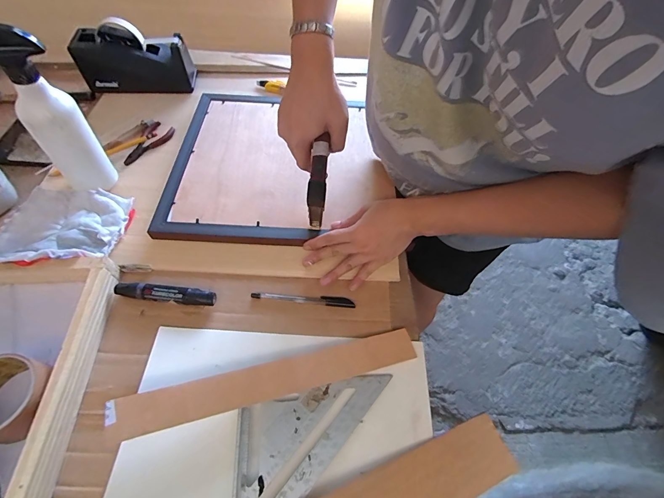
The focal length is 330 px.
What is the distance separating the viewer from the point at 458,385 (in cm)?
113.3

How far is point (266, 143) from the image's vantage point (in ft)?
1.927

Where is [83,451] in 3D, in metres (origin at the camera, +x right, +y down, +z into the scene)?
(-0.271, 0.221, 0.357)

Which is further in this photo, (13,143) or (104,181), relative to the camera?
(13,143)

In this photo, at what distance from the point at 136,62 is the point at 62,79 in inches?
7.67

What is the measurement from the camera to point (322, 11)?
1.148ft

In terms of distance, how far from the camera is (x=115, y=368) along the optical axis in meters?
0.403

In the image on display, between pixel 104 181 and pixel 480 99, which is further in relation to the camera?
pixel 104 181

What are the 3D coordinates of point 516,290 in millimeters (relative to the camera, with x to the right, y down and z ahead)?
(757, 171, 1340)

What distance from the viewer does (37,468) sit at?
320 millimetres

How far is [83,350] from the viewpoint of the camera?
0.386m

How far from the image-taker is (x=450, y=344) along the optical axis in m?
1.205

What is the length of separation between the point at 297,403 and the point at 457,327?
3.338ft

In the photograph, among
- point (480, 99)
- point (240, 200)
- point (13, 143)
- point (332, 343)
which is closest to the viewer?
point (480, 99)

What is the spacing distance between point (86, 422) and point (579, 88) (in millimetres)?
541

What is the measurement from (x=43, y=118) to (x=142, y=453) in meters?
0.425

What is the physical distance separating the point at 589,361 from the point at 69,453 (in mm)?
1490

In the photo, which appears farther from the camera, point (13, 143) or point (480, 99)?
point (13, 143)

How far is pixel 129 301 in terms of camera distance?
0.449 m

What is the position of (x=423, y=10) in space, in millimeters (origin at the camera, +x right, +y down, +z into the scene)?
(73, -191, 262)

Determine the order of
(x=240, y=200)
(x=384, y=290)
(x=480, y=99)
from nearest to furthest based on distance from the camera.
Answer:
(x=480, y=99), (x=384, y=290), (x=240, y=200)

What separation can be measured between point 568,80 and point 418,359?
339 mm

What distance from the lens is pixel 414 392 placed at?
403 millimetres
